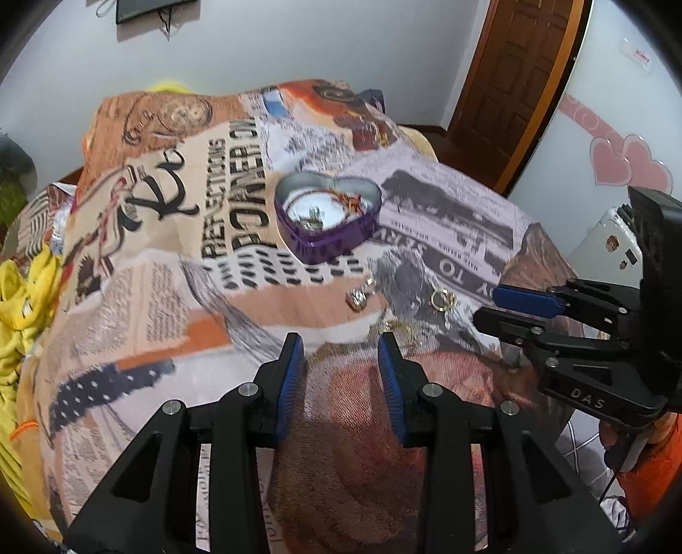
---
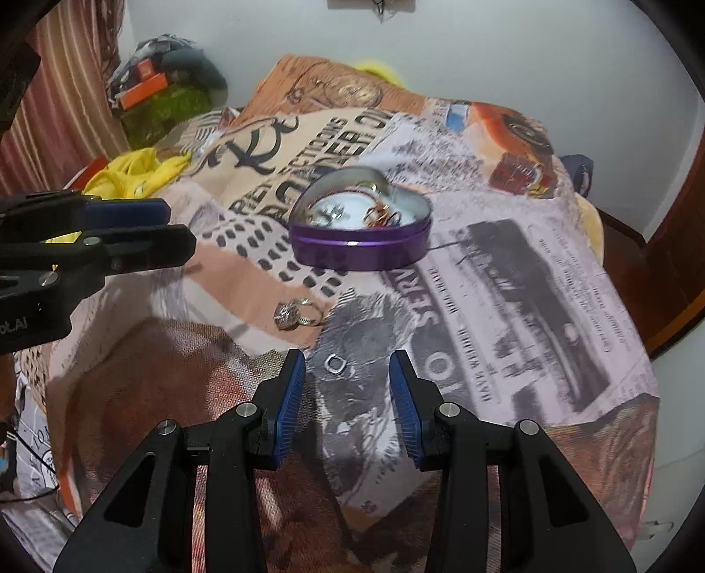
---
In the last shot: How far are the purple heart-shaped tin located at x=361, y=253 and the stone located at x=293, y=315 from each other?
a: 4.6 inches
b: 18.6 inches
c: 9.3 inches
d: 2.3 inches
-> d
